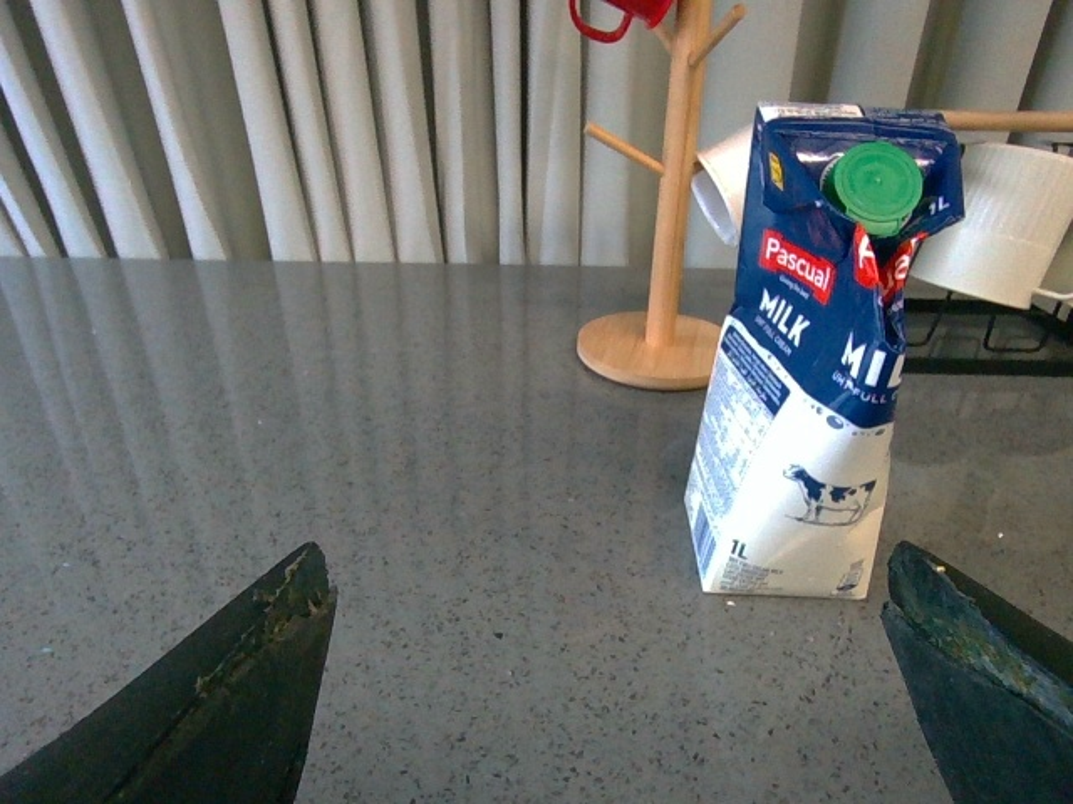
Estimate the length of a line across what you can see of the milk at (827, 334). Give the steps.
Physical size ≈ 20.0 cm
Opposite edges: (780, 596), (869, 110)
Size in the image = √((869 - 780)² + (596 - 110)²) = 494 px
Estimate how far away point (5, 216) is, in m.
0.701
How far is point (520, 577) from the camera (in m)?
0.313
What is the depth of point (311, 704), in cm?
9.3
